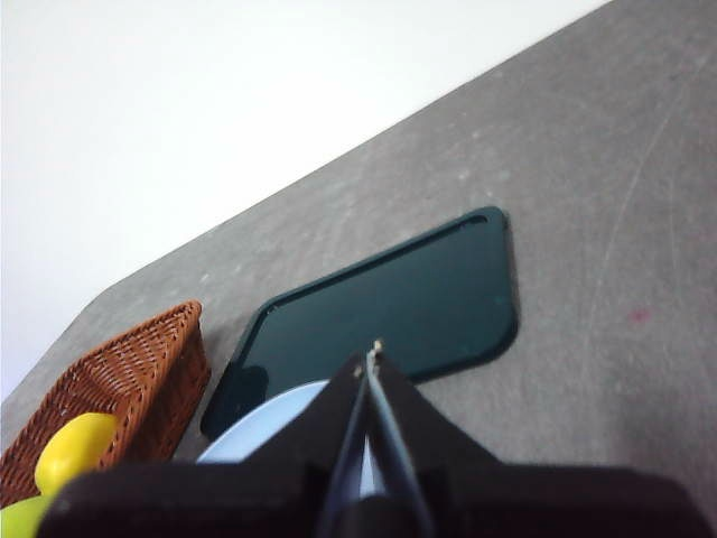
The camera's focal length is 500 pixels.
1. Which side of the image has the basket at (165, 391) in it, left or right?
[A] left
[B] right
A
2. If the wrist turned the camera toward the yellow lemon at (73, 451), would it be turning right or left?
[A] left
[B] right
A
